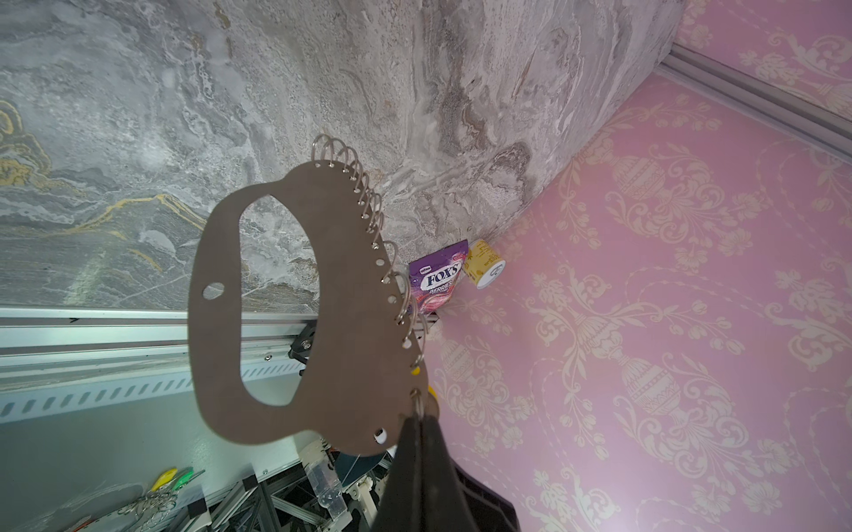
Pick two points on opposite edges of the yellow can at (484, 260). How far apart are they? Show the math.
Physical size ≈ 7.0 cm
Opposite edges: (468, 277), (495, 251)
Size in the image = √((495 - 468)² + (277 - 251)²) = 37 px
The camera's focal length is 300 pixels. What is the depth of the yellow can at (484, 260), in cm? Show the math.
Distance from the camera = focal length × physical size / size in the image = 300 × 7.0 / 37 = 56.8 cm
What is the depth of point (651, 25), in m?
0.465
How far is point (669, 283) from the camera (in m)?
0.576
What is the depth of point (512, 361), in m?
0.692
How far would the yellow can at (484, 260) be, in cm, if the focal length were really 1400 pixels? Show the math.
Distance from the camera = focal length × physical size / size in the image = 1400 × 7.0 / 37 = 264.9 cm
